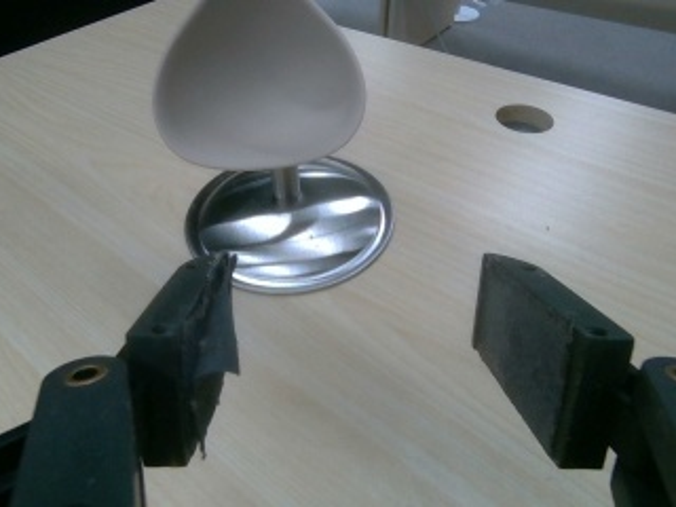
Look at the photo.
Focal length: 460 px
how much farther is the spoon bowl at (260, 81) compared to point (658, 402)
I need it in centimeters. A rough figure will do. Digits only.
=> 14
how much farther is point (453, 440) compared to point (562, 404)
I need it in centimeters. A rough figure will do. Digits only.
=> 15
how much farther is point (442, 89) compared to point (649, 351)
I need it in centimeters. A rough figure will do. Digits only.
=> 20
how much farther is point (448, 26) compared to point (15, 294)
I need it in centimeters. A rough figure will do. Digits only.
=> 202
Estimate the real-world distance between point (649, 351) and the spoon bowl at (260, 81). I need it in centimeters. A rough figure will do. Digits only.
=> 25
What is the Euclidean distance between point (562, 404) and point (448, 26)? I need it in centimeters. A rough figure will do. Digits only.
=> 256
